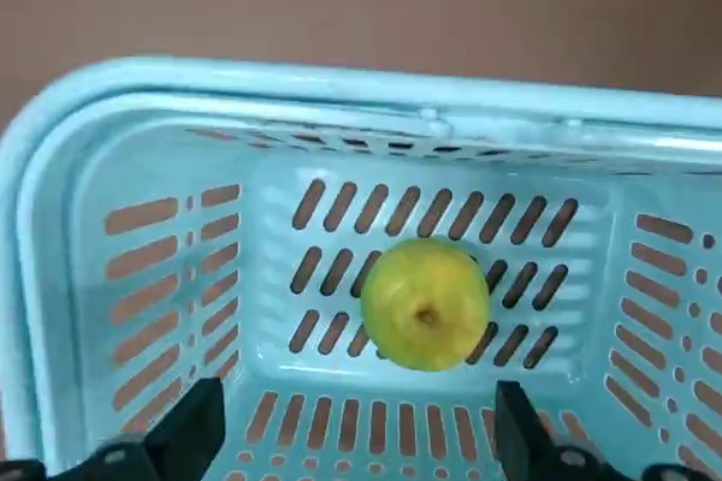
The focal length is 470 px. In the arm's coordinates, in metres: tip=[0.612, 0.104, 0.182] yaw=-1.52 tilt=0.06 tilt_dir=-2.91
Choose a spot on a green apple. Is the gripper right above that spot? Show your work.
Green apple: at (424, 306)
Going straight down, the gripper lands at: (374, 285)
Error right in the image ~ 0.029 m
Error up in the image ~ -0.009 m
Image right, in the arm's axes = (cos(yaw), sin(yaw)) = (cos(-1.52), sin(-1.52)) = (0.051, -0.999)
Image up, in the arm's axes = (-sin(yaw), cos(yaw)) = (0.999, 0.051)
Move = error right * image right + error up * image up = 0.029 * (0.051, -0.999) + (-0.009) * (0.999, 0.051) = (-0.008, -0.029) m
New position = tip + move = (0.612, 0.104) + (-0.008, -0.029) = (0.604, 0.075) m
Distance to move = sqrt((-0.008)**2 + (-0.029)**2) = 0.030 m
Lined up (within 0.02 m)? 0.030 >= 0.02, so no
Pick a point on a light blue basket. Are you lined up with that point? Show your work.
Light blue basket: at (362, 85)
Going straight down, the gripper lands at: (374, 285)
Error right in the image ~ 0.002 m
Error up in the image ~ 0.097 m
Image right, in the arm's axes = (cos(yaw), sin(yaw)) = (cos(-1.52), sin(-1.52)) = (0.051, -0.999)
Image up, in the arm's axes = (-sin(yaw), cos(yaw)) = (0.999, 0.051)
Move = error right * image right + error up * image up = 0.002 * (0.051, -0.999) + 0.097 * (0.999, 0.051) = (0.097, 0.003) m
New position = tip + move = (0.612, 0.104) + (0.097, 0.003) = (0.709, 0.107) m
Distance to move = sqrt(0.097**2 + 0.003**2) = 0.097 m
Lined up (within 0.02 m)? 0.097 >= 0.02, so no
